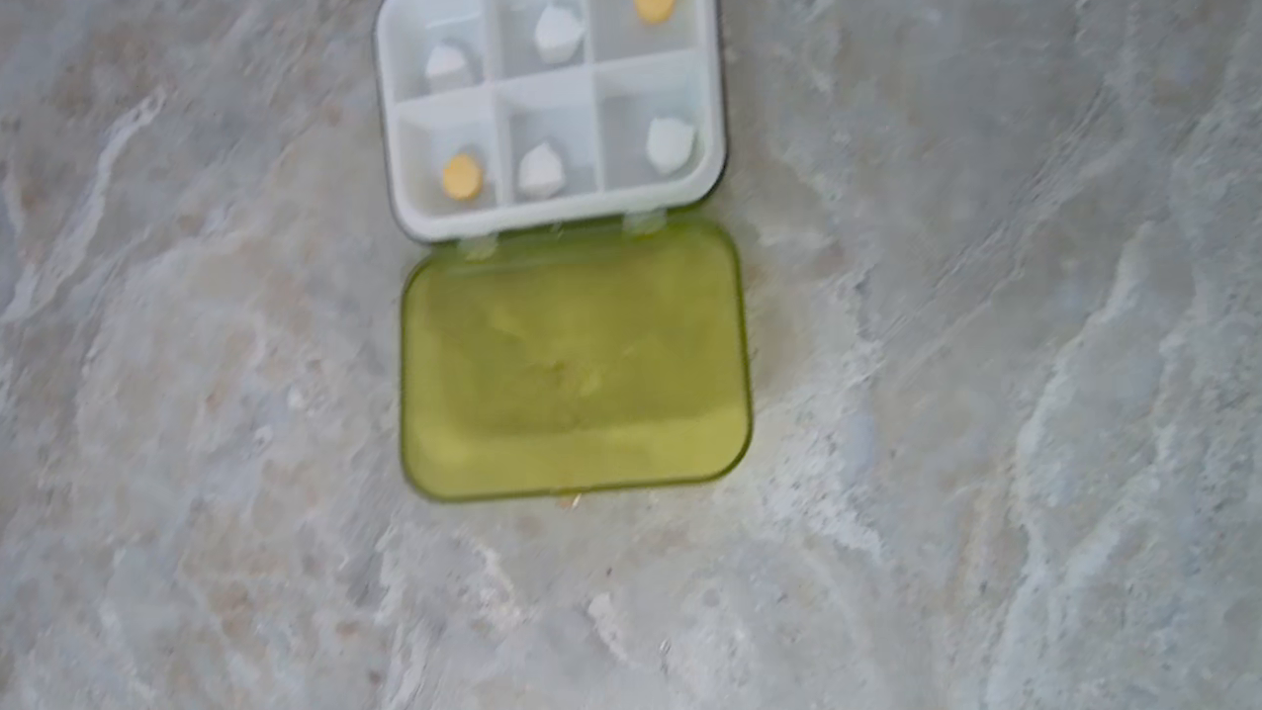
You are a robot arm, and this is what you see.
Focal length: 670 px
- The yellow-green lid at pixel (x=578, y=333): how long?
- roughly 106 millimeters
- What's the depth of the yellow-green lid at pixel (x=578, y=333) in this frame?
- roughly 201 millimeters
